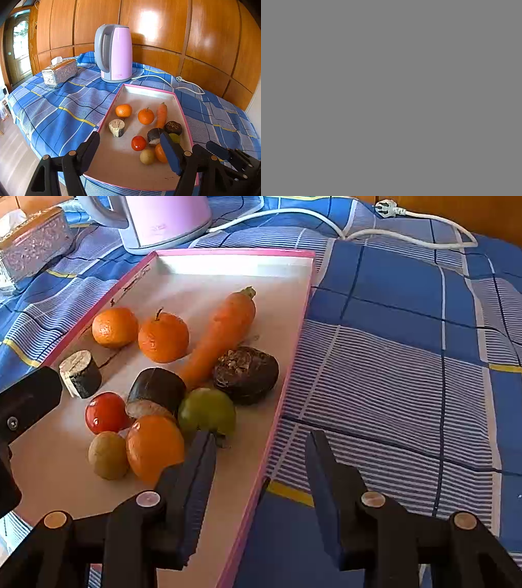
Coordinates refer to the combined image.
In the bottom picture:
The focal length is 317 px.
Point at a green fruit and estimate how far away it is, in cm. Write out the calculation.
Position in the image: (208, 413)
Edges: (179, 413), (235, 411)
Size in pixels = √((235 - 179)² + (413 - 411)²) = 56 px
Actual size ≈ 3.1 cm
Distance = focal length · actual size / size in pixels = 317 · 3.1 / 56 = 17.5 cm
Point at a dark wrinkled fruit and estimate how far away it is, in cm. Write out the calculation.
Position in the image: (246, 374)
Edges: (224, 354), (268, 392)
Size in pixels = √((268 - 224)² + (392 - 354)²) = 58 px
Actual size ≈ 3.7 cm
Distance = focal length · actual size / size in pixels = 317 · 3.7 / 58 = 20.2 cm
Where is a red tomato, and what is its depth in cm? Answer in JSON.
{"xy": [107, 413], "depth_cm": 17.9}
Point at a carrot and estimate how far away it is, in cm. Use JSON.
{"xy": [221, 332], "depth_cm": 22.4}
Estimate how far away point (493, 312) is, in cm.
26.3
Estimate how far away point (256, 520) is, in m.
0.147
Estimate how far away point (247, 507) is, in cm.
12.3
